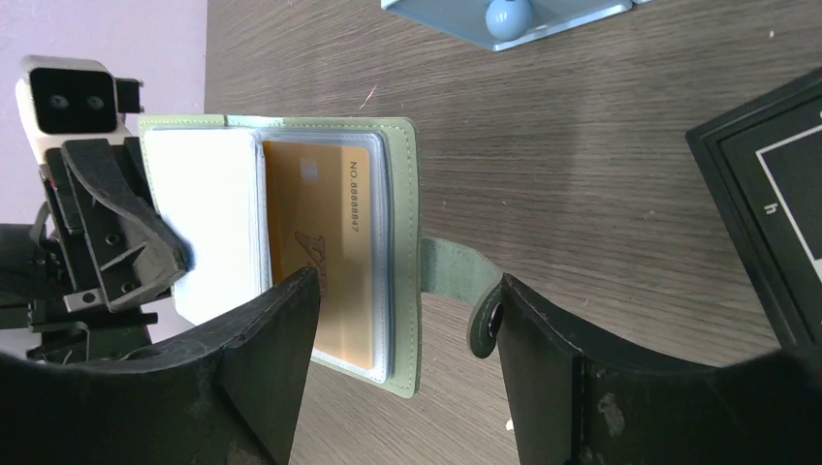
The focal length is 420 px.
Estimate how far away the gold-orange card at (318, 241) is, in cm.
16.5
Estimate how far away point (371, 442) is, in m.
0.32
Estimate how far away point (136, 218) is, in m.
0.21
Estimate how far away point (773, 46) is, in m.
0.14
